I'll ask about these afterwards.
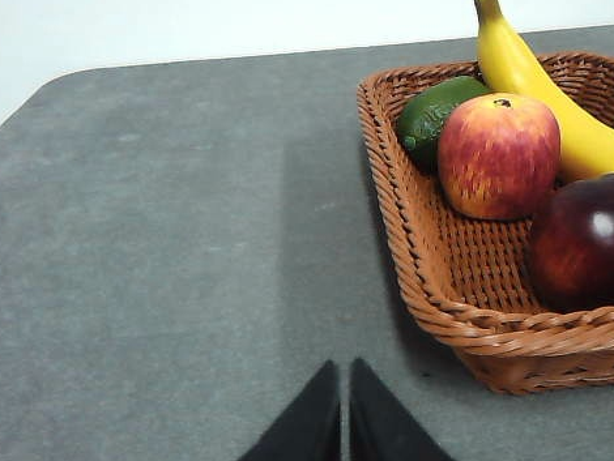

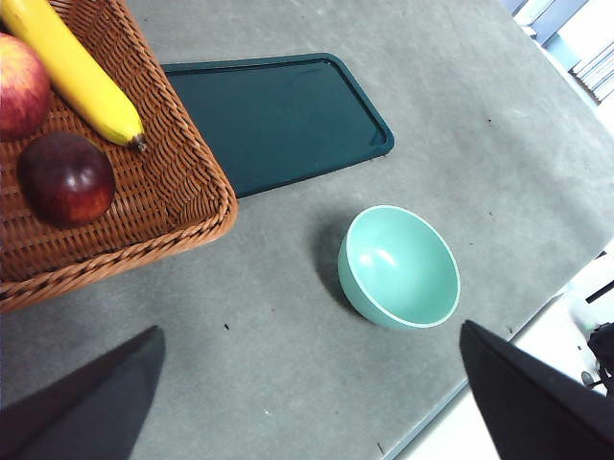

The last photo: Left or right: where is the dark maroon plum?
left
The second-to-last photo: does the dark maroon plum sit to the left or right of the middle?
right
